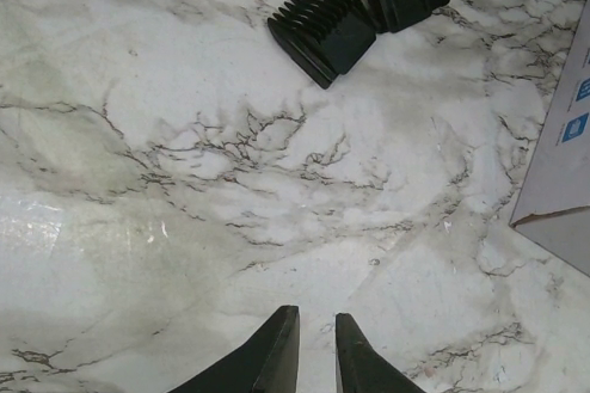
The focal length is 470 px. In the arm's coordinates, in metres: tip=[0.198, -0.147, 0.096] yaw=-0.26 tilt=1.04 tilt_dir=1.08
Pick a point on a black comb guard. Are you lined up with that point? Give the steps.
Black comb guard: at (323, 26)
Spot straight below the gripper: (255, 324)
Offset right in the image: about 0.027 m
Offset up in the image: about 0.150 m
Image right, in the arm's axes = (cos(yaw), sin(yaw)) = (cos(-0.26), sin(-0.26)) = (0.966, -0.257)
Image up, in the arm's axes = (-sin(yaw), cos(yaw)) = (0.257, 0.966)
Move = offset right * image right + offset up * image up = 0.027 * (0.966, -0.257) + 0.150 * (0.257, 0.966) = (0.065, 0.138) m
Goal = tip + move = (0.198, -0.147) + (0.065, 0.138) = (0.263, -0.009) m
Length of the move = sqrt(0.065^2 + 0.138^2) = 0.153 m
Lined up (within 0.02 m)? 0.153 >= 0.02, so no
